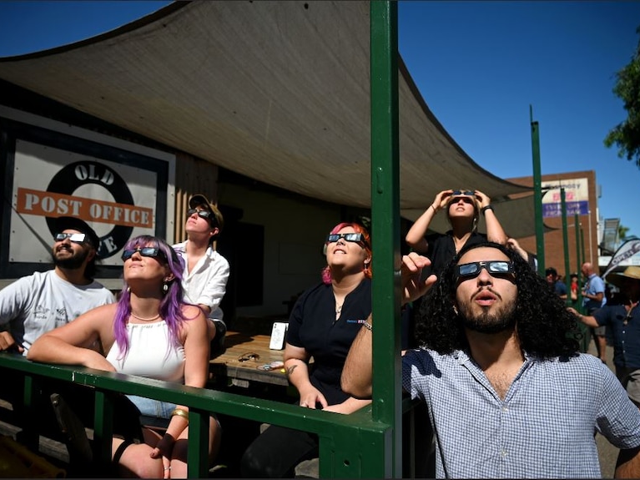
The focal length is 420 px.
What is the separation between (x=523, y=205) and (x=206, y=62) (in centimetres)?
627

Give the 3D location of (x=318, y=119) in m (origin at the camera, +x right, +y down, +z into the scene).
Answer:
(-0.02, -1.08, 3.79)

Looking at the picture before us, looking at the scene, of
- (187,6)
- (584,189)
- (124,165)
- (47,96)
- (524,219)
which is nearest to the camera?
(187,6)

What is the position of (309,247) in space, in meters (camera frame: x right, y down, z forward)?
(-0.23, 0.17, 9.76)

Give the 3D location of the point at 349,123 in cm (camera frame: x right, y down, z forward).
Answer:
(27, -106, 387)

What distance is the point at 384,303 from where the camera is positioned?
106 cm

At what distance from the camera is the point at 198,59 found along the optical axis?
2.90 metres

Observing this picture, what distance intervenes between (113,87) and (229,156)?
1.78m

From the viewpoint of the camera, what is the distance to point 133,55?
9.19ft

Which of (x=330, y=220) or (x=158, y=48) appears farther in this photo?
(x=330, y=220)

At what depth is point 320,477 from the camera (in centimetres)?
105

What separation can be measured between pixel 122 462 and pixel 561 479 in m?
1.54

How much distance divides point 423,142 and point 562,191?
5.56 m

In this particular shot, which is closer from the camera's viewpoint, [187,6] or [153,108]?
[187,6]

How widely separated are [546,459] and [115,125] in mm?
4398

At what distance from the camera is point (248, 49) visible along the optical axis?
2.82m

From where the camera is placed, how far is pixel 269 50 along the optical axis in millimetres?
2840

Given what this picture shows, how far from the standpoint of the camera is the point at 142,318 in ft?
6.99

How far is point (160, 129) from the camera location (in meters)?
4.18

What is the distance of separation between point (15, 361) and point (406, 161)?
4.04 m

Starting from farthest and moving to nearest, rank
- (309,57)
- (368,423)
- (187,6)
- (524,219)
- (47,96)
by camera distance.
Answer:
1. (524,219)
2. (47,96)
3. (309,57)
4. (187,6)
5. (368,423)

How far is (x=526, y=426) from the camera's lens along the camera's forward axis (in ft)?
4.37

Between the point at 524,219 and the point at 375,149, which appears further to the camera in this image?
the point at 524,219
